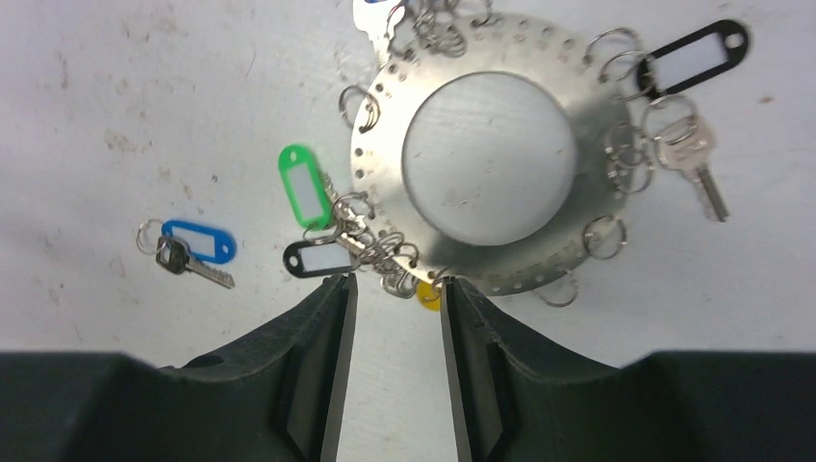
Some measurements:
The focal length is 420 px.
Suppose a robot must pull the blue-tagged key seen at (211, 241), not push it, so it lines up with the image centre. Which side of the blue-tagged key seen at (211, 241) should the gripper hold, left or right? right
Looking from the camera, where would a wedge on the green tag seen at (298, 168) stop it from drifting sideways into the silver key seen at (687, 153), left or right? right
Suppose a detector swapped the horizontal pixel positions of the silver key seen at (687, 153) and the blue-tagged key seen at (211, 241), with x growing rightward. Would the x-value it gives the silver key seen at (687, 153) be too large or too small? too small
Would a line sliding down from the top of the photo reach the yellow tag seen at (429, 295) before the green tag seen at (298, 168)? no
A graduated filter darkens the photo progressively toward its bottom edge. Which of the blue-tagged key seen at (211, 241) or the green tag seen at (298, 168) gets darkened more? the blue-tagged key
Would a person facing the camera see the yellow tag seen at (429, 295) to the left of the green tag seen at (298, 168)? yes
